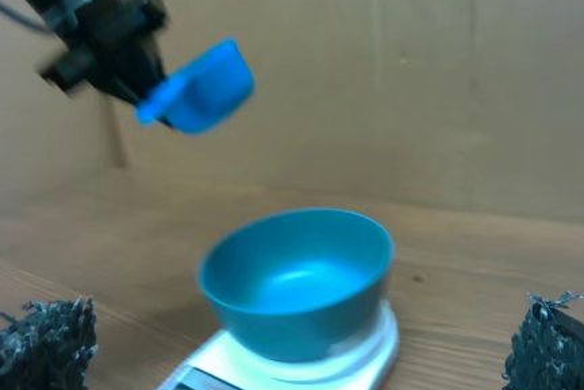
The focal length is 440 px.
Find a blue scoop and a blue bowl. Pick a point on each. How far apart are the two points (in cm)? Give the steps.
Blue scoop: at (200, 95), depth ≈ 34.2 cm
Blue bowl: at (294, 271), depth ≈ 45.4 cm
Gap across the image ≈ 17.8 cm
Depth gap = 45.4 - 34.2 = 11.2 cm
Straight-line distance = √(gap across the image² + depth gap²) = √(17.8² + 11.2²) = 21.0 cm
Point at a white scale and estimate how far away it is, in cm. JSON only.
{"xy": [225, 379], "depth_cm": 36.0}
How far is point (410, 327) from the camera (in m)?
0.42
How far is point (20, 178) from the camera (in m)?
0.86
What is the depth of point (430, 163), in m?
0.65
